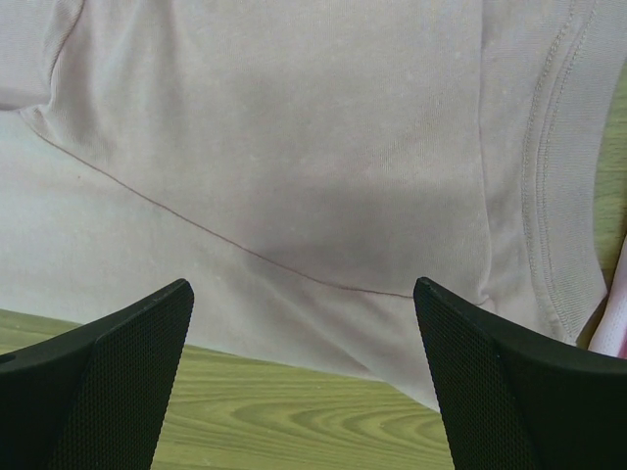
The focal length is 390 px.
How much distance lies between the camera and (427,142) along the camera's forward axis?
6.46 inches

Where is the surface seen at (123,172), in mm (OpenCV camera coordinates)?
(-94, -32, 188)

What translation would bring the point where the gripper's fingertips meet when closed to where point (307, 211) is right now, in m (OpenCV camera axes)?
(0.002, -0.031, 0.032)

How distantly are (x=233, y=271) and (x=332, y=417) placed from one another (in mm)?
101

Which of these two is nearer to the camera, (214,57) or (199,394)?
(214,57)

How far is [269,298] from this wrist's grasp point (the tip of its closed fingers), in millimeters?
53

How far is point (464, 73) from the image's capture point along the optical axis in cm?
15.4

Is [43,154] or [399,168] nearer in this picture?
[399,168]

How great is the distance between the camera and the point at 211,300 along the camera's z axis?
0.665 ft

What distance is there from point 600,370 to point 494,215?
118 mm

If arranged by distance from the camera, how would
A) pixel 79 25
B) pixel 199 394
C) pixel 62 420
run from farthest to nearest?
1. pixel 199 394
2. pixel 79 25
3. pixel 62 420

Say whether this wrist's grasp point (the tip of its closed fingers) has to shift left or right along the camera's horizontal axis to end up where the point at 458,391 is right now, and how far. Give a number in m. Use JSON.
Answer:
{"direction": "right", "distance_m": 0.045}

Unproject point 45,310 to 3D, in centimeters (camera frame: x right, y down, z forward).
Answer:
(-15.7, 4.3, 22.0)

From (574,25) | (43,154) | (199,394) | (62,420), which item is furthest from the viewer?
(199,394)

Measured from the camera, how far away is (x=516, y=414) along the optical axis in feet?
0.242

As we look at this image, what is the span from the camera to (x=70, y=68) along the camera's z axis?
0.176m

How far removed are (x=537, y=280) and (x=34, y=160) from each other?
25.2 centimetres

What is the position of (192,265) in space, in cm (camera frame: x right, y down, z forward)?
(-6.4, 1.5, 19.8)

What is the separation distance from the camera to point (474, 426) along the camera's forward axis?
0.308 feet

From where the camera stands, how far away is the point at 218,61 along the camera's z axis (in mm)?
166

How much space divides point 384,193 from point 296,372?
109 mm

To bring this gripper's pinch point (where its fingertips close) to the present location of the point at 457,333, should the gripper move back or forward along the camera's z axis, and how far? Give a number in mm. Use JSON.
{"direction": "back", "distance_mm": 44}

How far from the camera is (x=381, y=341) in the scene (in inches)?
7.72

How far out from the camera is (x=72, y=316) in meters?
0.219

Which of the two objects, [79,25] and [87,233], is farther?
[87,233]

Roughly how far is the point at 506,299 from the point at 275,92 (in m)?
0.142

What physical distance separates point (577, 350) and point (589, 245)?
111 millimetres
